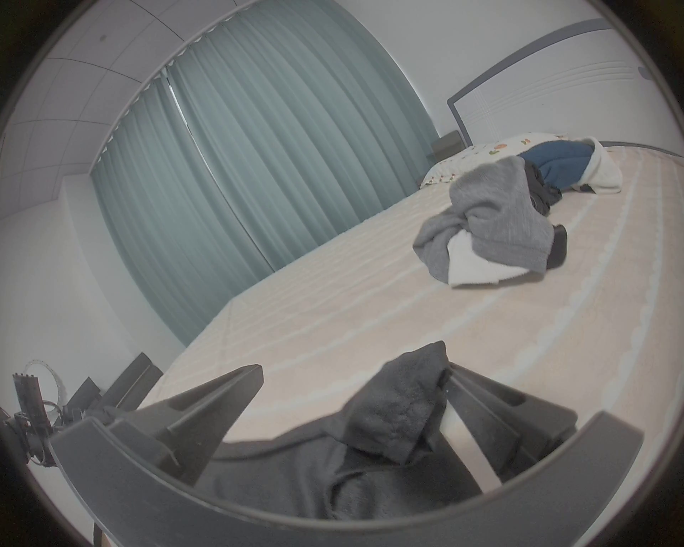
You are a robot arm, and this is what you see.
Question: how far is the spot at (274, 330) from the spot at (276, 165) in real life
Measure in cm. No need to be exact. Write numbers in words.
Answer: One hundred twenty-five centimetres.

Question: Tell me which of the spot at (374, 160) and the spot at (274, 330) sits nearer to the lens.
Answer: The spot at (274, 330).

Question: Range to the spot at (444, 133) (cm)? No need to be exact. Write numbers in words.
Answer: One hundred six centimetres.

